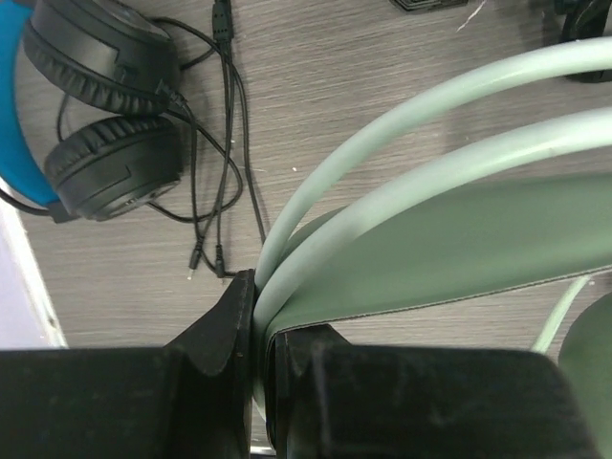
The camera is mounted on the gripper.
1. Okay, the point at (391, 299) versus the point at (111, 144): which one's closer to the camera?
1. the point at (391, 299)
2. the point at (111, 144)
1
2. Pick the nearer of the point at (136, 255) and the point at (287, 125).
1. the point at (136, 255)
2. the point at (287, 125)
2
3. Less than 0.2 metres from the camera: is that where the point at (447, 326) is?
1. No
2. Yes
1
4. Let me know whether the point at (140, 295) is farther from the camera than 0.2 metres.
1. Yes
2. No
1
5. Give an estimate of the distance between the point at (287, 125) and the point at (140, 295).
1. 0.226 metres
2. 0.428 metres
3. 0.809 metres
1
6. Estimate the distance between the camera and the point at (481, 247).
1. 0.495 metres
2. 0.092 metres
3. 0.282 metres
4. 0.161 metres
2
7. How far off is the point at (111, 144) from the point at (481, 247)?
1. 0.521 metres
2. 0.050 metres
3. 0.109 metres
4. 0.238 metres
4
